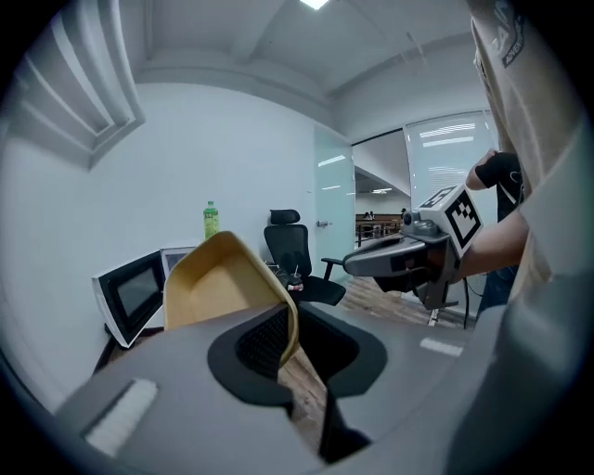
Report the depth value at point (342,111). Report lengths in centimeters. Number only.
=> 201.0
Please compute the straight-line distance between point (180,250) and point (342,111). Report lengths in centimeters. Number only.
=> 311.1
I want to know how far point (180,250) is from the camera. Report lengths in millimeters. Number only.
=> 534
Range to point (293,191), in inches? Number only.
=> 62.3
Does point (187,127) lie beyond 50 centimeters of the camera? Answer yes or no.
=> yes
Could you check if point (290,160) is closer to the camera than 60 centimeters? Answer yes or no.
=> no
